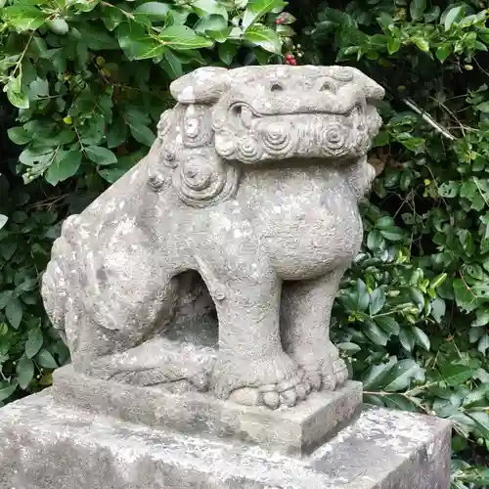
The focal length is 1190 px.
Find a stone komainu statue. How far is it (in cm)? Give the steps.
Position in the image: (227, 233)
Edge pixels: (118, 379), (350, 68)
Apparent span = sqrt((350 - 118)^2 + (379 - 68)^2) = 388 px
Physical span ≈ 66.0 cm
Depth = focal length * physical span / apparent span = 1190 * 66.0 / 388 = 202.4 cm
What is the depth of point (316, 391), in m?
2.108
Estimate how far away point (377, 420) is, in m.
2.193
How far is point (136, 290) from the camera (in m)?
2.091
